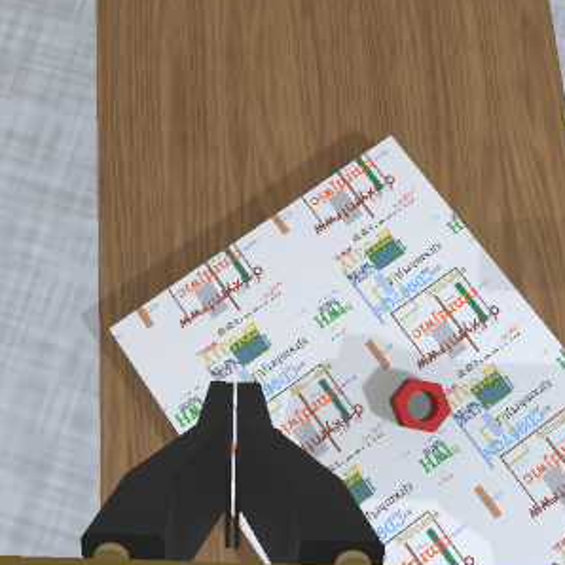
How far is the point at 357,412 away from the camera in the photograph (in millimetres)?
229

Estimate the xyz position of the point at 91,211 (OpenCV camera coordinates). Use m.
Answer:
(-0.090, -0.033, 0.251)

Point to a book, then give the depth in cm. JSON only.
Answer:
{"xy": [457, 325], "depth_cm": 23.9}

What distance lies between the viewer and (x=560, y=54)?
28.3 centimetres

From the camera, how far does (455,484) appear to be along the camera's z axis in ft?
0.74

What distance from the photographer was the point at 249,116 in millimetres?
265

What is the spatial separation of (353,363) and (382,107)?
12.5 centimetres

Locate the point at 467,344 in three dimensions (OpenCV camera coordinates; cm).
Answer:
(7.6, 2.6, 23.8)

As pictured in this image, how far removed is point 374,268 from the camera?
241mm

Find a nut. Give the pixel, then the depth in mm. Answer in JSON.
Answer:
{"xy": [435, 399], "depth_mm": 225}

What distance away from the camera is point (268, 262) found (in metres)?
0.24

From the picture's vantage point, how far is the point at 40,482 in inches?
8.91

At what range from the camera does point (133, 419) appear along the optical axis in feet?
0.77
